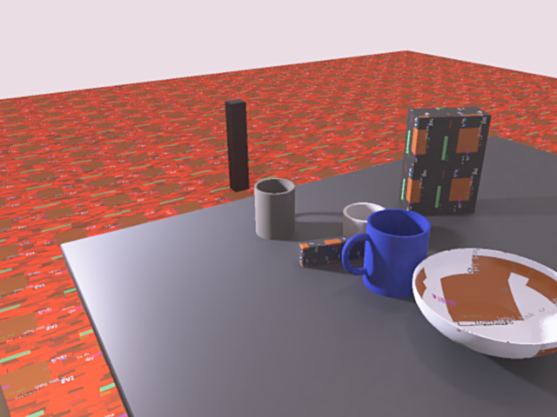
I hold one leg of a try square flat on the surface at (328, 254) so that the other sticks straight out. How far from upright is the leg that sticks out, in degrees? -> 90°
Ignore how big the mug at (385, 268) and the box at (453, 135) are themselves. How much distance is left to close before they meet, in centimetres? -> 17 cm
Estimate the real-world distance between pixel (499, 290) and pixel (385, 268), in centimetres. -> 16 cm
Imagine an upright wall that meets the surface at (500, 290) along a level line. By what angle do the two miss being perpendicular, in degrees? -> 35°
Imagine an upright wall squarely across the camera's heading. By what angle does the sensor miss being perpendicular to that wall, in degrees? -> 64°
